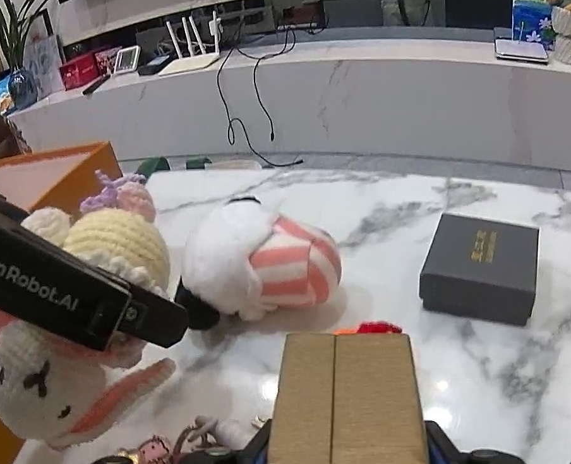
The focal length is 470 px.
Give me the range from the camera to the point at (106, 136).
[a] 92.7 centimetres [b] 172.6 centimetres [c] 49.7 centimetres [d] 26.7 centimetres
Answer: [b] 172.6 centimetres
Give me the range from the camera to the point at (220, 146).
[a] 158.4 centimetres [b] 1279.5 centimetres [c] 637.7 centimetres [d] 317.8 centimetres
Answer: [a] 158.4 centimetres
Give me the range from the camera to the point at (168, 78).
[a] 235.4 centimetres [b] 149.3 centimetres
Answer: [b] 149.3 centimetres
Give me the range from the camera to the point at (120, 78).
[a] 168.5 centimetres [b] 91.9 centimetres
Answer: [a] 168.5 centimetres
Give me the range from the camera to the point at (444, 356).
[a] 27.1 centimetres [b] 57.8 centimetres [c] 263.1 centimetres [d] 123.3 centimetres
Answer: [a] 27.1 centimetres
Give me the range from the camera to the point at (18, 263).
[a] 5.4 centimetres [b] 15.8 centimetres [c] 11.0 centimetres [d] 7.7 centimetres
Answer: [c] 11.0 centimetres
